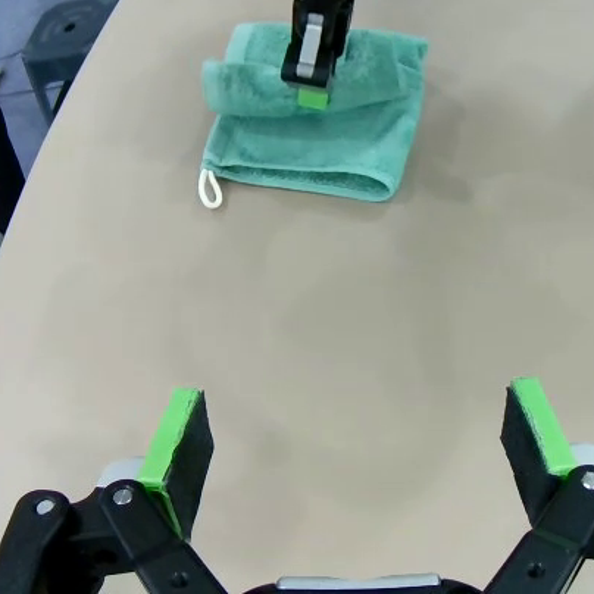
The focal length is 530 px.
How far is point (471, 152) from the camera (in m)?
0.447
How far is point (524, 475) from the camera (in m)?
0.113
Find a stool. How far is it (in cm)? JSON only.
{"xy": [65, 34], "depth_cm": 123.4}
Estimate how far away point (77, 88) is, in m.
0.493
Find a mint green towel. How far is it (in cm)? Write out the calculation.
Location: (346, 149)
Edges: (206, 100), (418, 120)
Size in the image = √((418 - 206)² + (120 - 100)²) = 213 px
Real size ≈ 17.6 cm
Distance from the camera = focal length · real size / size in the image = 530 · 17.6 / 213 = 43.8 cm
